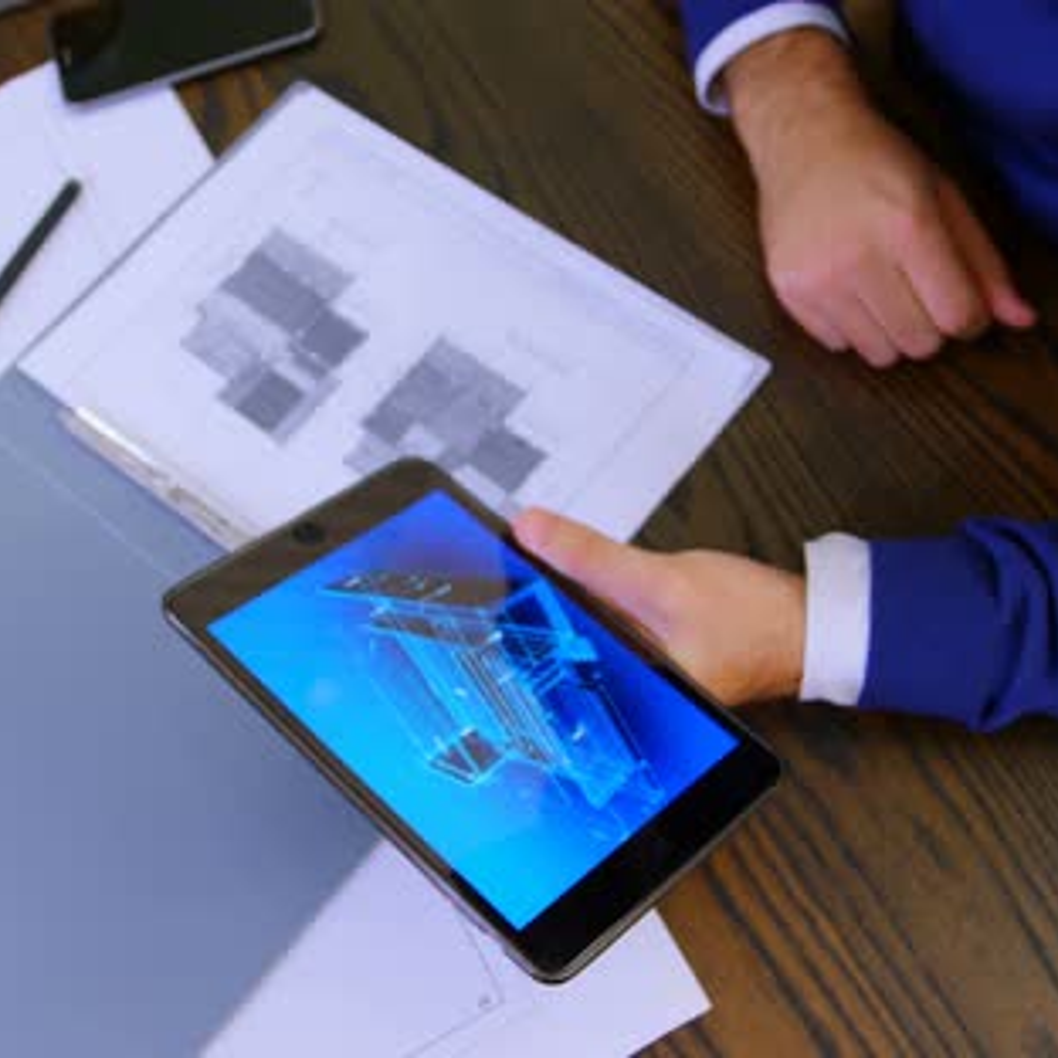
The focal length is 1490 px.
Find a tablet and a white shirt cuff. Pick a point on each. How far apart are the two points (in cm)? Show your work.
Tablet: pixel (476, 713), depth: about 59.6 cm
White shirt cuff: pixel (835, 618), depth: about 63.2 cm
Difference across the image: about 15.6 cm
Depth difference = 63.2 - 59.6 = 3.6 cm
Straight-line distance = sqrt(difference across the image^2 + depth difference^2) = sqrt(15.6^2 + 3.6^2) = 16.0 cm
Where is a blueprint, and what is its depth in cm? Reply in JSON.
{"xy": [384, 337], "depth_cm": 71.9}
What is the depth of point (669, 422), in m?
0.702
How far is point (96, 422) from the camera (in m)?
0.704
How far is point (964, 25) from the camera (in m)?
0.730
